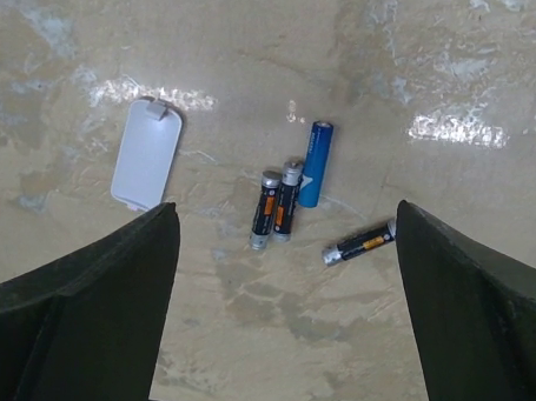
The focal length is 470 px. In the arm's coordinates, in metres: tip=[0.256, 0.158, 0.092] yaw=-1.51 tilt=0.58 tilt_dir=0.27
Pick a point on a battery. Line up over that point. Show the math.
Battery: pixel (322, 129)
Where the gripper would land: (310, 147)
Error right in the picture ≈ 0.006 m
Error up in the picture ≈ 0.010 m
Picture right, in the arm's axes = (cos(yaw), sin(yaw)) = (cos(-1.51), sin(-1.51)) = (0.061, -0.998)
Picture up, in the arm's axes = (-sin(yaw), cos(yaw)) = (0.998, 0.061)
Move = error right × picture right + error up × picture up = 0.006 × (0.061, -0.998) + 0.010 × (0.998, 0.061) = (0.010, -0.005) m
New position = tip + move = (0.256, 0.158) + (0.010, -0.005) = (0.266, 0.153) m
Distance to move = √(0.010² + (-0.005)²) = 0.011 m
Lined up already (within 0.02 m)? 0.011 < 0.02, so yes
